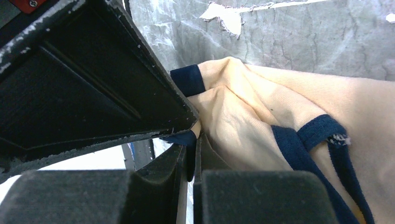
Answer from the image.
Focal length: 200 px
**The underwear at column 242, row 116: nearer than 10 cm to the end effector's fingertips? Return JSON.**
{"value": true}

